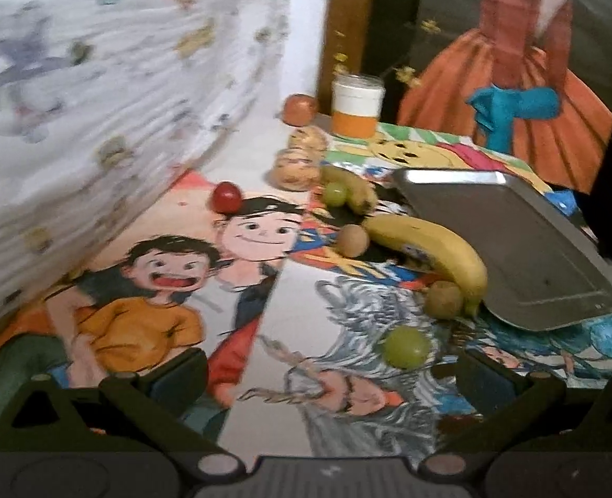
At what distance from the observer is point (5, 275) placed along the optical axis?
162 mm

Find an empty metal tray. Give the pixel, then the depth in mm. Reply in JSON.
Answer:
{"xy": [527, 256], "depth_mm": 350}

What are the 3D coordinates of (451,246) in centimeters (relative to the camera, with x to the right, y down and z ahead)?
(10.8, -0.2, 27.6)

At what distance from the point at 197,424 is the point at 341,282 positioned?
14.9 centimetres

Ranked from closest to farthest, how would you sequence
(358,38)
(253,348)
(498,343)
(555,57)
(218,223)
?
(253,348)
(498,343)
(218,223)
(358,38)
(555,57)

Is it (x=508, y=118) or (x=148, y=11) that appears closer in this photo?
(x=148, y=11)

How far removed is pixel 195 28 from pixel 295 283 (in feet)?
0.764

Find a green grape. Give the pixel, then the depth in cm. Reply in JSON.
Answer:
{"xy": [404, 348], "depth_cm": 21.4}

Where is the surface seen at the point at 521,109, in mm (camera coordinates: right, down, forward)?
(537, -357, 826)

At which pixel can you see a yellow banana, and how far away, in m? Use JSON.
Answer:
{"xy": [428, 251], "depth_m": 0.286}

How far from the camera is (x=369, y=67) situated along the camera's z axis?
0.861 m

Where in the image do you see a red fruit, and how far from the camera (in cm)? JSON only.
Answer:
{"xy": [226, 197], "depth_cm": 35.7}

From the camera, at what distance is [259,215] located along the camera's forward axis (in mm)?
372

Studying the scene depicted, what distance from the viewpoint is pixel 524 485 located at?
4.3 centimetres

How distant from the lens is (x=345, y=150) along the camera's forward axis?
22.89 inches

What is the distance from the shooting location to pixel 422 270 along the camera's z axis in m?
0.315

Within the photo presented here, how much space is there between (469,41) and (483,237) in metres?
0.659

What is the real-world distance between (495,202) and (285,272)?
31.6cm

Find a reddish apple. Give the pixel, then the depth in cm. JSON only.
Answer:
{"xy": [300, 109], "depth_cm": 65.3}

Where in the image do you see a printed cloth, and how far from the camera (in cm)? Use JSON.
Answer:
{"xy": [67, 78], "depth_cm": 17.4}

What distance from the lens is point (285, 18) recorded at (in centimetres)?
51.2

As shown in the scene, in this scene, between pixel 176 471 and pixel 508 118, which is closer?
pixel 176 471

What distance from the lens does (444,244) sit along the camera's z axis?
27.9 cm
